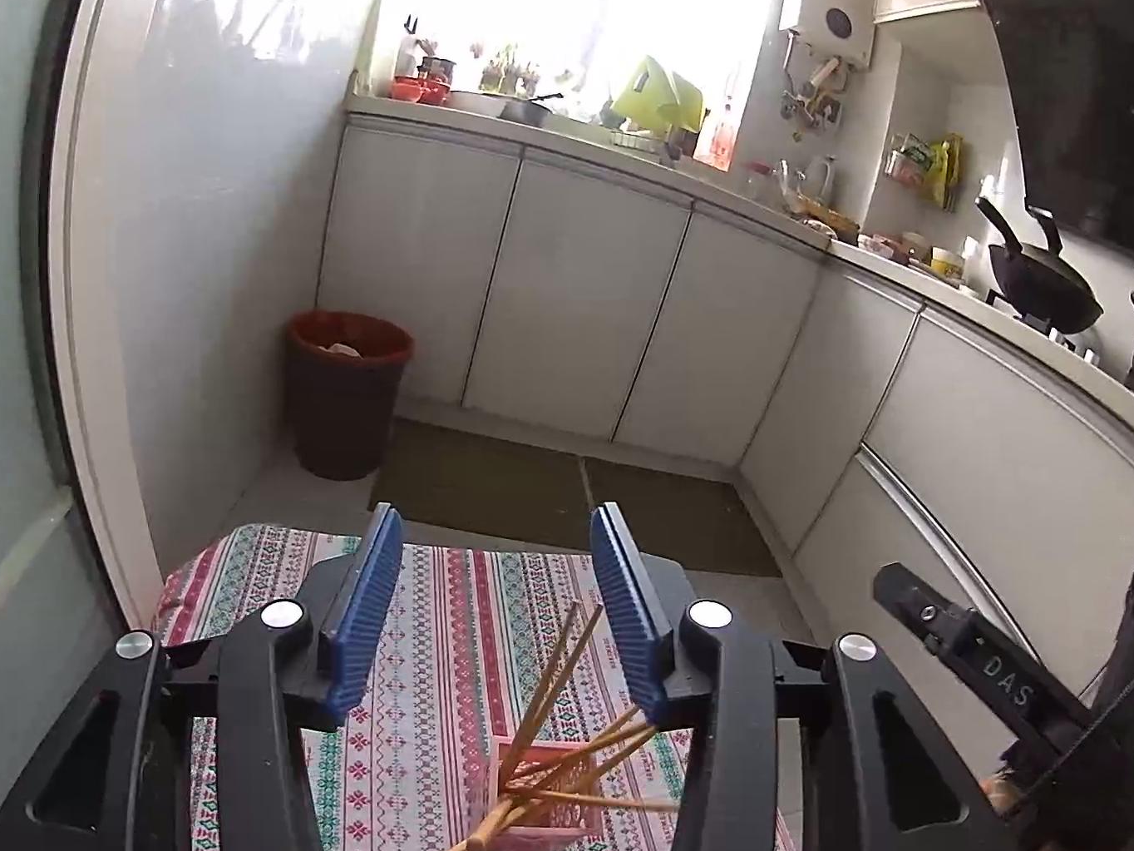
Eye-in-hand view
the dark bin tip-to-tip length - 37cm
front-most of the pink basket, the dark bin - the pink basket
